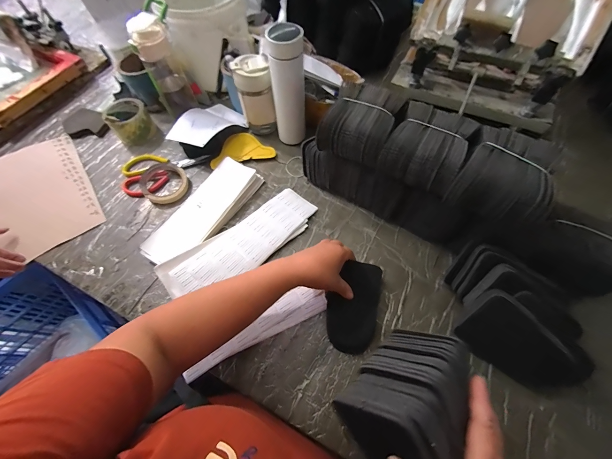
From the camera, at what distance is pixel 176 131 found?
59.9 centimetres

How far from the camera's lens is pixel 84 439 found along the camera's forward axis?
0.632ft

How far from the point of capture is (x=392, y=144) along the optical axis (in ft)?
1.327

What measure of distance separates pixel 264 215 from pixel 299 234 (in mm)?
78

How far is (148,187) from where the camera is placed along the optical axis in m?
0.575

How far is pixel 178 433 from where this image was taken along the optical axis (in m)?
0.226

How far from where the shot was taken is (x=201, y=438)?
0.750 ft

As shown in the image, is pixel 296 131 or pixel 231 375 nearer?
pixel 231 375

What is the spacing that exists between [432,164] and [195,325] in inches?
15.55

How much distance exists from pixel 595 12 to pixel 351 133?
0.576 m

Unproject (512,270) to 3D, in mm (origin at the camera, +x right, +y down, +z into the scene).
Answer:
(298, 58, 378)

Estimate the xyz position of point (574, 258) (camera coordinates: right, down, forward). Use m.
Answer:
(0.411, 0.044, 0.402)

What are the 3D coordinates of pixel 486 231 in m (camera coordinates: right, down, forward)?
(0.271, 0.003, 0.394)

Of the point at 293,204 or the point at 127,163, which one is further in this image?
the point at 127,163

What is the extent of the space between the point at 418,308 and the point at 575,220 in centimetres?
27.5

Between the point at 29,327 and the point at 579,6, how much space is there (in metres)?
1.568

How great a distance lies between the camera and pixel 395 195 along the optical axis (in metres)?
0.466

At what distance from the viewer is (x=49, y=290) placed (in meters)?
0.758

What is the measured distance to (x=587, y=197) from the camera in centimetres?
51.6

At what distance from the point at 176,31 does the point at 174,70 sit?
0.078m

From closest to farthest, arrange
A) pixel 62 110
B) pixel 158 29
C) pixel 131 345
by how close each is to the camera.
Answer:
pixel 131 345
pixel 158 29
pixel 62 110

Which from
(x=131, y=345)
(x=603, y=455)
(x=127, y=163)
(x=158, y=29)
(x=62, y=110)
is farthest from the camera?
(x=62, y=110)

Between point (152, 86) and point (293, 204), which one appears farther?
point (152, 86)
